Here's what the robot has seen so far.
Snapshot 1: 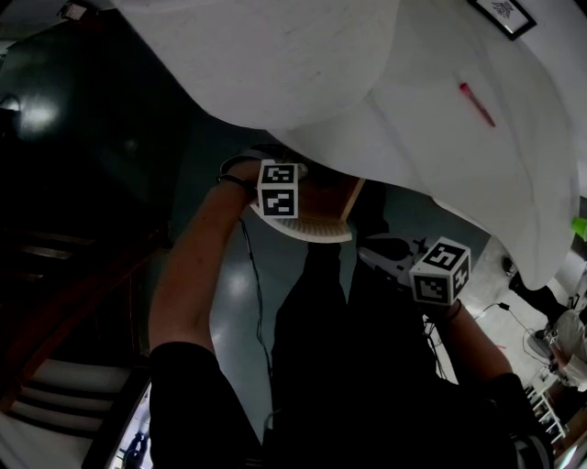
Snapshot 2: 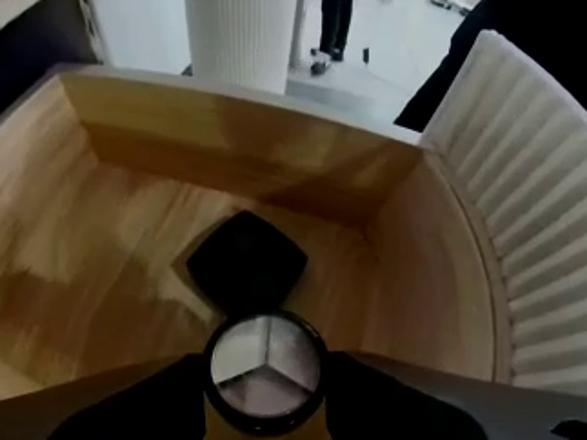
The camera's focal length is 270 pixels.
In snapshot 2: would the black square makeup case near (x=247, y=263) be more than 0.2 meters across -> No.
